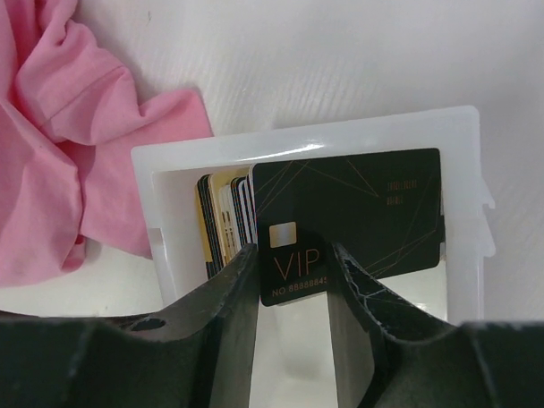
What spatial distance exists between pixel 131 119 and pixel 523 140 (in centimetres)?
19.6

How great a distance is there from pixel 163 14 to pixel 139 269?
164mm

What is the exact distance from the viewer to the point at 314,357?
0.234m

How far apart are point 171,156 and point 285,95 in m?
0.074

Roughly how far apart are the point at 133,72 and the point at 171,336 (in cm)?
20.8

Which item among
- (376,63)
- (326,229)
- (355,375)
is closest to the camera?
(355,375)

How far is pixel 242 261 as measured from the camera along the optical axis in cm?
12.0

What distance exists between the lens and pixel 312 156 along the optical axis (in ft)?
0.483

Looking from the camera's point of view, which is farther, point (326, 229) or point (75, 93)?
point (75, 93)

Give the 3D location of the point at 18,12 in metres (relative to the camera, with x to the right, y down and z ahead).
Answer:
(-0.135, -0.102, 0.214)

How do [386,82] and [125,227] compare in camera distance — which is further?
[125,227]

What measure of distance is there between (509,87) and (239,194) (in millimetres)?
124

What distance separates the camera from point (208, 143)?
0.155 metres

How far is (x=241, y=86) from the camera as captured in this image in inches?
8.25

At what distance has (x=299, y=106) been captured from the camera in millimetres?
199

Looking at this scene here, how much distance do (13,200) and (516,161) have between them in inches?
11.72

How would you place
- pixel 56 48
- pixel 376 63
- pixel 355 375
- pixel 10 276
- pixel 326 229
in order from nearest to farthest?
pixel 355 375 < pixel 326 229 < pixel 376 63 < pixel 56 48 < pixel 10 276

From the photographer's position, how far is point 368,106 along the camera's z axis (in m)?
0.185

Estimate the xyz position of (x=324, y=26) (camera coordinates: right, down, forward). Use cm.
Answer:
(2.5, -8.5, 18.4)

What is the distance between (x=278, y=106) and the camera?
0.203 metres

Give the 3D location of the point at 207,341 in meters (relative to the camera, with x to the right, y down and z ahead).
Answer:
(-0.010, 0.022, 0.063)

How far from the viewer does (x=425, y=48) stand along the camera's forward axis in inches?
6.64
